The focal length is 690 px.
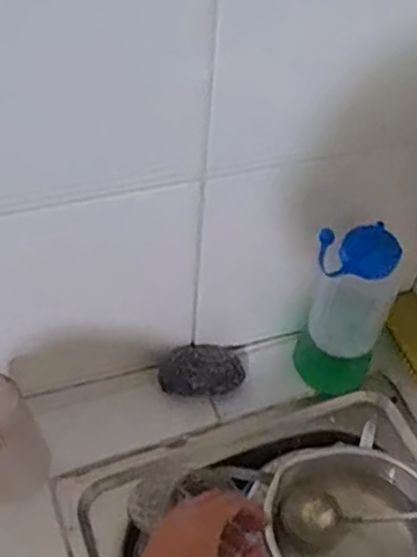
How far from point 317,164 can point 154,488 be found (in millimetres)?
393

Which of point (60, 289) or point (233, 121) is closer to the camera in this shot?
point (233, 121)

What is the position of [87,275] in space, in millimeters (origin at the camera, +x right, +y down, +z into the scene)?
(-131, -3, 750)

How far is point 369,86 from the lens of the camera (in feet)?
2.08

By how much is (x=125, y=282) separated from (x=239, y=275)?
12.7 cm

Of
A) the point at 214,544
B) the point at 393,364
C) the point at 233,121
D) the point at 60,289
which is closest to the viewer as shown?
the point at 214,544

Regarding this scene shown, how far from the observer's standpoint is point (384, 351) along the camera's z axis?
2.854 feet

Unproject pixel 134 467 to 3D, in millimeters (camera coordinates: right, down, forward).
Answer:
(-84, 214, 768)

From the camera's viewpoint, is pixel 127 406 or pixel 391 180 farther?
pixel 127 406

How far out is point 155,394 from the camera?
0.81 metres

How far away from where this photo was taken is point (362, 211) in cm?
73.3

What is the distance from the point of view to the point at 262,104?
0.60 m

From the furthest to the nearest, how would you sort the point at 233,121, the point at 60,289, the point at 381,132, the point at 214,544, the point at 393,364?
the point at 393,364 > the point at 60,289 > the point at 381,132 > the point at 233,121 > the point at 214,544

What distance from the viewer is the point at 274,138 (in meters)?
0.64

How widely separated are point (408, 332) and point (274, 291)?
0.19 metres

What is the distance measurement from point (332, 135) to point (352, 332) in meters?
0.22

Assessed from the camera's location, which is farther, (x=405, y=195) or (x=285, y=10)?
(x=405, y=195)

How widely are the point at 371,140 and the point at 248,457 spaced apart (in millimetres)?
389

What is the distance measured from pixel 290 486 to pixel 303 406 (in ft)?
0.39

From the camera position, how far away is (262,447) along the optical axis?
807mm

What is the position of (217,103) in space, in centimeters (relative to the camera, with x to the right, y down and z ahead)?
(0.8, -14.4, 57.7)

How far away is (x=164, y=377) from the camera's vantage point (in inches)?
31.87

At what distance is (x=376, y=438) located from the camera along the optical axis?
2.677 feet
